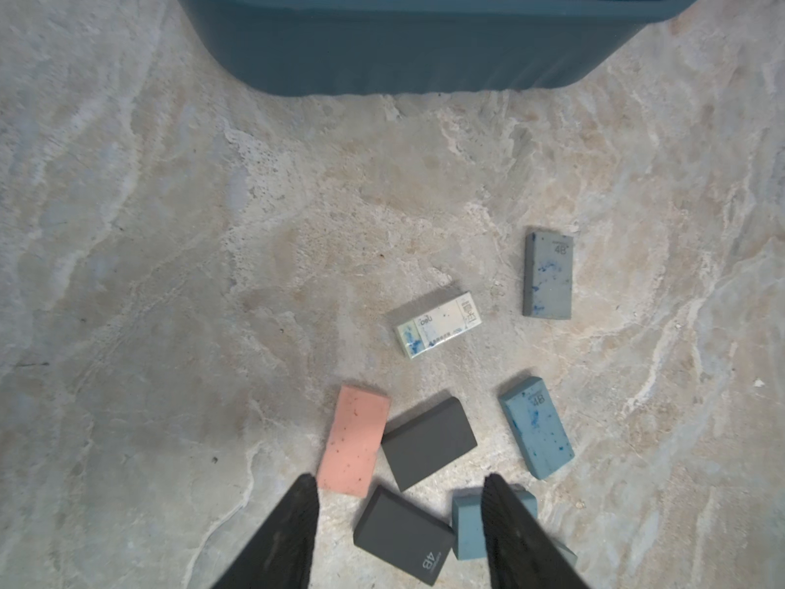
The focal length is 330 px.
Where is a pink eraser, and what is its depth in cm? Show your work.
Pixel: (345, 473)
Endpoints: (329, 435), (378, 448)
Span in pixels = sqrt((378 - 329)^2 + (448 - 435)^2) = 51 px
Physical span: about 2.4 cm
Distance from the camera = focal length * physical span / span in pixels = 330 * 2.4 / 51 = 15.5 cm
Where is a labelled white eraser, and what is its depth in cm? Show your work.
Pixel: (453, 317)
Endpoints: (401, 343), (475, 307)
Span in pixels = sqrt((475 - 401)^2 + (343 - 307)^2) = 82 px
Physical span: about 4.2 cm
Distance from the camera = focal length * physical span / span in pixels = 330 * 4.2 / 82 = 16.9 cm
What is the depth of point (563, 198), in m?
0.198
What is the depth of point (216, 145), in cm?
15.8
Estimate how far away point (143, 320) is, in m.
0.147
